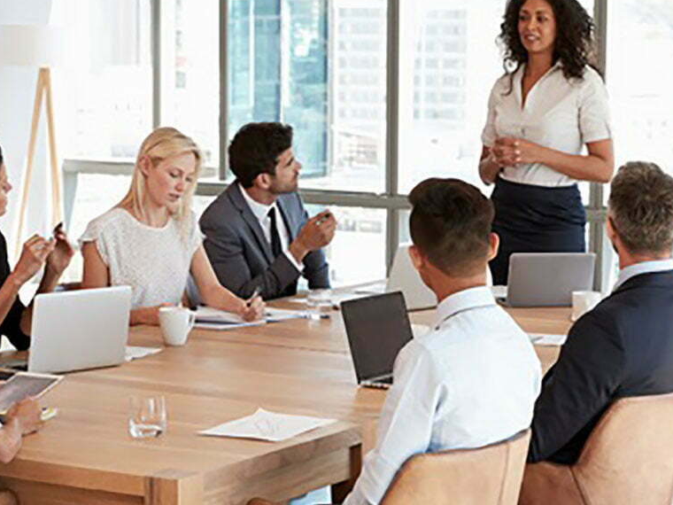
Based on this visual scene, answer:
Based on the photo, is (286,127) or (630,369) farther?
(286,127)

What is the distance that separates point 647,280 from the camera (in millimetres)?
3704

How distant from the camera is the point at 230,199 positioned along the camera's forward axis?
575 cm

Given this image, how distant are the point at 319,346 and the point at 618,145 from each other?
4.23 meters

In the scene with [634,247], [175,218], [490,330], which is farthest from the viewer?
[175,218]

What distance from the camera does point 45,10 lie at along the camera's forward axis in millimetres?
9976

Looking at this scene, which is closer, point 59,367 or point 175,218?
point 59,367

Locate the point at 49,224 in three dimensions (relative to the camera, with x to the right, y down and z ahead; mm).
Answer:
(-1842, -179, 10135)

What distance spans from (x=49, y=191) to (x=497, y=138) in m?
4.77

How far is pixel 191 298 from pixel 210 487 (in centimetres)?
228

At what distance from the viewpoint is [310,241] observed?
5.59m

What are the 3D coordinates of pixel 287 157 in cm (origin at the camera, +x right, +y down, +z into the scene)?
(-18, -34, 575)

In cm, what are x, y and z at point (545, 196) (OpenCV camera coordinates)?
(78, -21, 599)

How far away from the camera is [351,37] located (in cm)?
930

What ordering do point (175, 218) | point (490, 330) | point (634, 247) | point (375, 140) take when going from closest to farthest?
point (490, 330), point (634, 247), point (175, 218), point (375, 140)

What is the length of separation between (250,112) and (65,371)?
575 cm

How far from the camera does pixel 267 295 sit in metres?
5.60

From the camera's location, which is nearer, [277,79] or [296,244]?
[296,244]

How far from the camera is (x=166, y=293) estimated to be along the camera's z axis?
5116 mm

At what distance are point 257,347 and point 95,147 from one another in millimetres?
6117

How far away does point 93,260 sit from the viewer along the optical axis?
497cm

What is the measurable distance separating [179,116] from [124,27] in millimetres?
664

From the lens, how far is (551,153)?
591 centimetres
